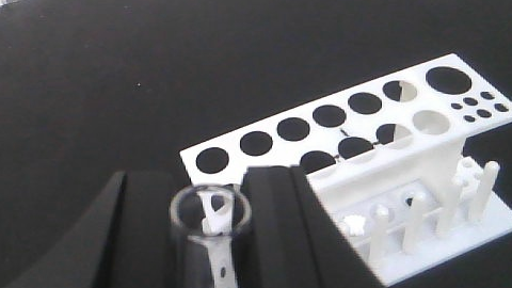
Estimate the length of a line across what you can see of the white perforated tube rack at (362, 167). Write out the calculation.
Actual size: about 14.0 cm
Edge pixels: (335, 93), (404, 279)
Apparent size = sqrt((404 - 335)^2 + (279 - 93)^2) = 198 px
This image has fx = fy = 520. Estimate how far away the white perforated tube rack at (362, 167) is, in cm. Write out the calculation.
Depth = focal length * actual size / apparent size = 520 * 14.0 / 198 = 36.8 cm
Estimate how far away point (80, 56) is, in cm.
61.8
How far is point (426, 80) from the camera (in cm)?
40.0
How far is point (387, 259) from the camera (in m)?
0.381
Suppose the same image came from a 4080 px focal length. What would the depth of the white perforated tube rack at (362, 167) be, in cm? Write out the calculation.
Depth = focal length * actual size / apparent size = 4080 * 14.0 / 198 = 288.5 cm
